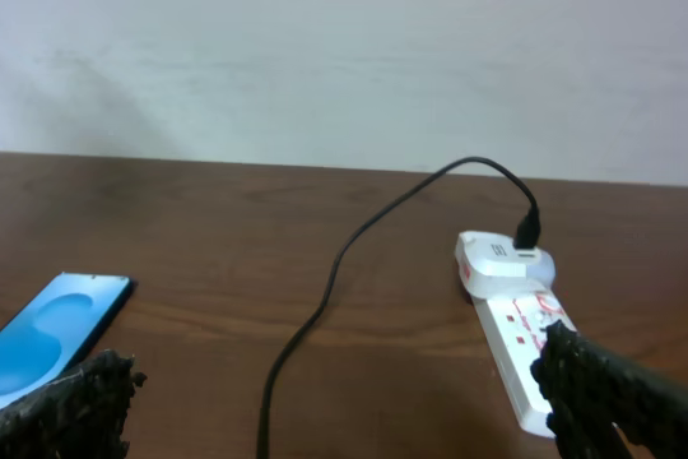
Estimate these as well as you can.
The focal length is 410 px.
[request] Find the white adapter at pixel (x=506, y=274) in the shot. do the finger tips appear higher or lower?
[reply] Lower.
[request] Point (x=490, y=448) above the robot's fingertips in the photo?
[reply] No.
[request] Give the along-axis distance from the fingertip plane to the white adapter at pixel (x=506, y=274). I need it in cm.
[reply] ~21.7 centimetres.
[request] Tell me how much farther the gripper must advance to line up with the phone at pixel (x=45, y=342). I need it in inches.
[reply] ~6.7 inches.
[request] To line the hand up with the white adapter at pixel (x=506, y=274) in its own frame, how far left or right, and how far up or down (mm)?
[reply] Right: 149 millimetres, then down: 102 millimetres.
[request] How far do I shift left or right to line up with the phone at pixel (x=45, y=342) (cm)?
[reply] Left: 20.7 centimetres.
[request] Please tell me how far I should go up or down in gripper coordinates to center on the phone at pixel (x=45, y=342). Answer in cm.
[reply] Down: 13.5 centimetres.
